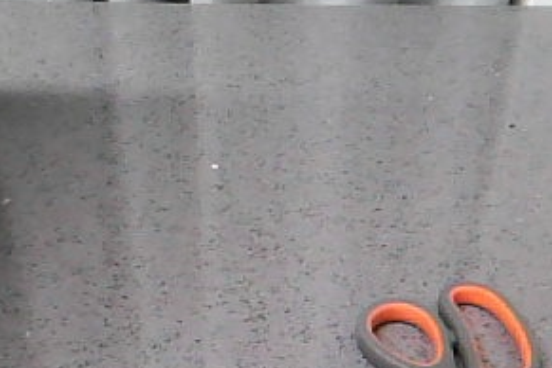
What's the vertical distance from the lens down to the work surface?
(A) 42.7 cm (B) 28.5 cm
B
